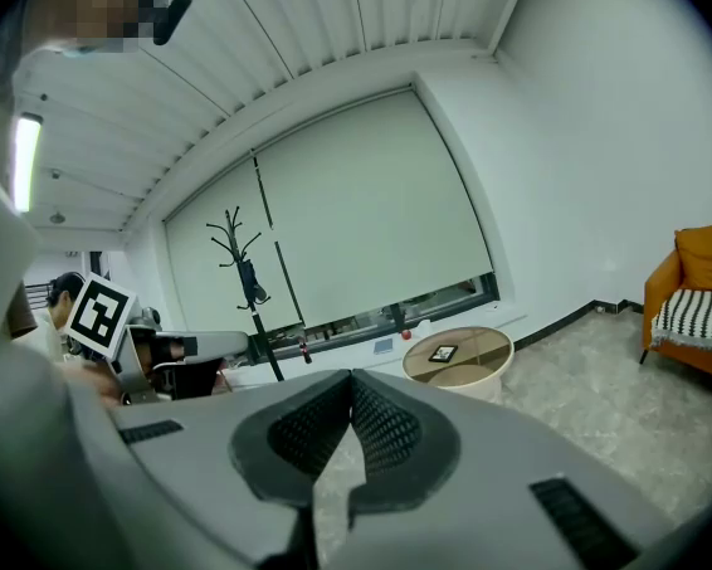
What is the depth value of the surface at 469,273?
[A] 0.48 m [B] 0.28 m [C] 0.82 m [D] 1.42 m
D
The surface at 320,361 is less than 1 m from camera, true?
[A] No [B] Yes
A
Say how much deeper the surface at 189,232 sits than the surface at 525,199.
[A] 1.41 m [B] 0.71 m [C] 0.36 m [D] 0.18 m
B
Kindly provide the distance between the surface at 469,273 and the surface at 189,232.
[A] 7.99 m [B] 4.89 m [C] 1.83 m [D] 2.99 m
D
